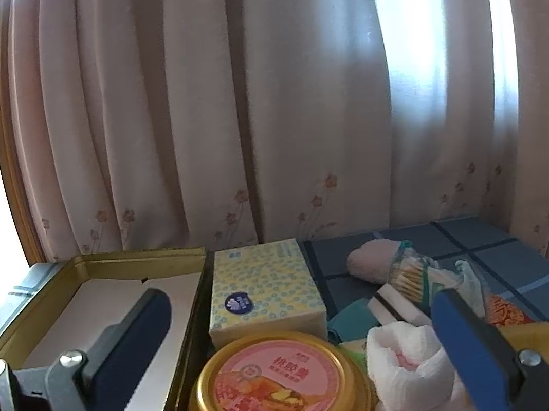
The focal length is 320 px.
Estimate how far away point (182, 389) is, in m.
0.166
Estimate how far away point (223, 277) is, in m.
0.278
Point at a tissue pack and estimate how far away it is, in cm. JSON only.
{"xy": [265, 293], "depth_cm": 25.0}
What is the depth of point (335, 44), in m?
0.356
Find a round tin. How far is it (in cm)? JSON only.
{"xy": [281, 395], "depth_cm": 15.4}
